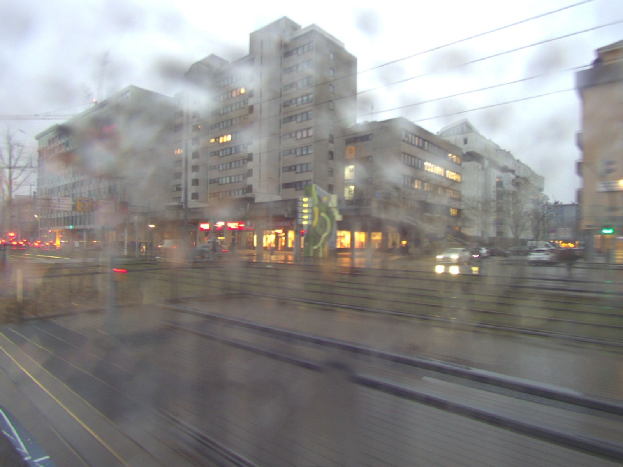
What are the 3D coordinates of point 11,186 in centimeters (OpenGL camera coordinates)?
(-1236, 188, -1622)

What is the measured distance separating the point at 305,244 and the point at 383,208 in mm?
9968

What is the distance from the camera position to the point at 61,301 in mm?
8620

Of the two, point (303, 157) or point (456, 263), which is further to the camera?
point (303, 157)

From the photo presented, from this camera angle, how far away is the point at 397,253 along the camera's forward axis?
50266 millimetres

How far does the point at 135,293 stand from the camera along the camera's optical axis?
10.7 m

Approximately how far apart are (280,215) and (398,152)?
2386cm

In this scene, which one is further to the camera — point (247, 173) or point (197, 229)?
point (247, 173)

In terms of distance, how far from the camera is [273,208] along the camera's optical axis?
1923 inches

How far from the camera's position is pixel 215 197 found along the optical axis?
79.7 meters

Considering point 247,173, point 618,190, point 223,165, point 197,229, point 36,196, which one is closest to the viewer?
point 618,190

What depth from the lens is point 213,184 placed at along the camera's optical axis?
80.1 meters

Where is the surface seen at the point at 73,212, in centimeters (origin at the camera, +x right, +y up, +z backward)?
(-3267, 280, -5405)

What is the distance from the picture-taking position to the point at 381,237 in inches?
2263

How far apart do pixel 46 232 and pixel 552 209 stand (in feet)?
194

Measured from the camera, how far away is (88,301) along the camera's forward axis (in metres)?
8.65

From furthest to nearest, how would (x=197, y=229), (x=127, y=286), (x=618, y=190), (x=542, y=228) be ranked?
(x=197, y=229) > (x=542, y=228) > (x=618, y=190) > (x=127, y=286)

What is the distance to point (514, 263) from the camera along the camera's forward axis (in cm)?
1255

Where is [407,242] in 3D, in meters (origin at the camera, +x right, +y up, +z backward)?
(15.35, -1.40, -61.84)

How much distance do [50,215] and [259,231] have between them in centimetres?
2774

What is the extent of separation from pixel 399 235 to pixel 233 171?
3493 centimetres

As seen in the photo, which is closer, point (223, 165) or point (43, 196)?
point (43, 196)

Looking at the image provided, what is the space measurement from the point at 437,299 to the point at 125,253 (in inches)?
1295
